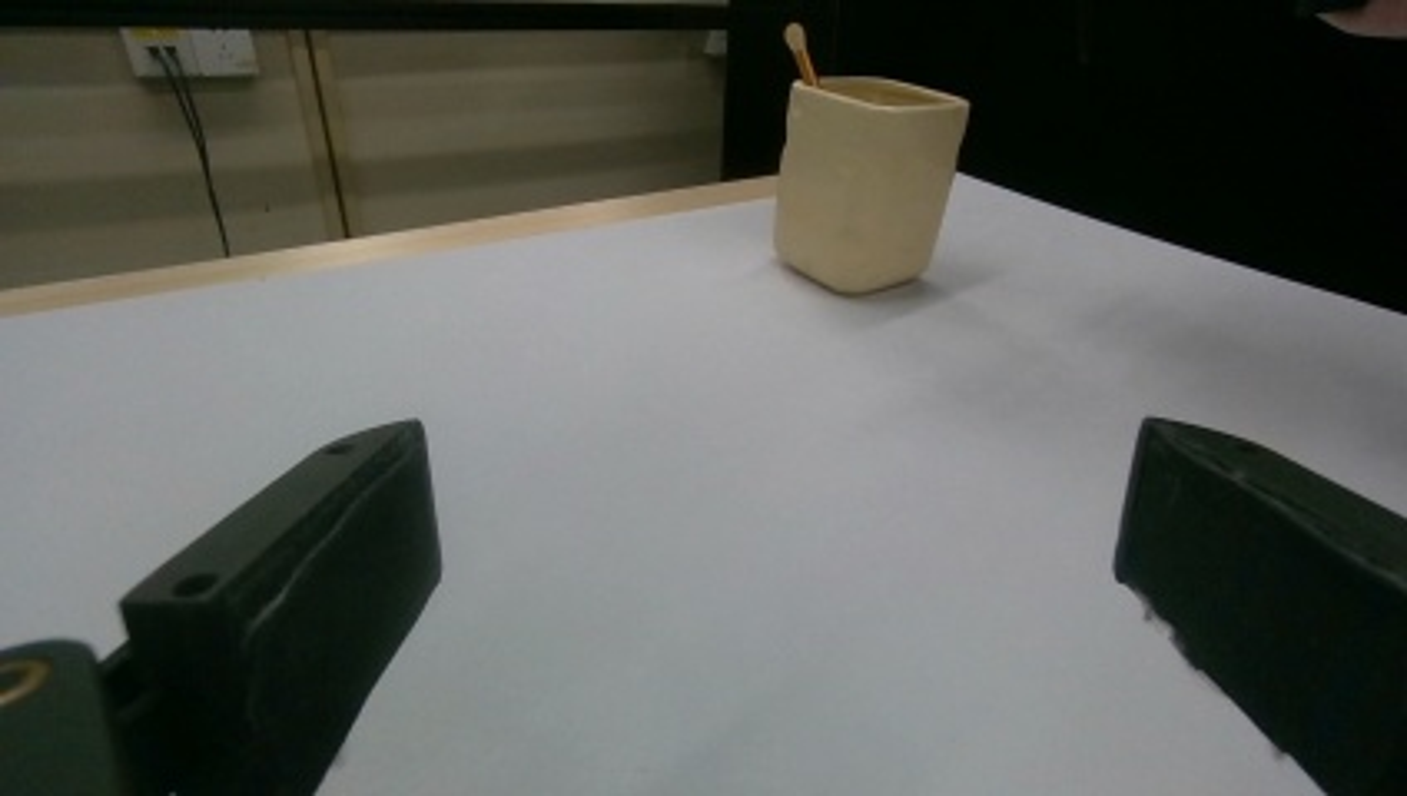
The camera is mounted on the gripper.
object width the beige cup ... 97 millimetres
the beige cup camera distance ... 376 millimetres
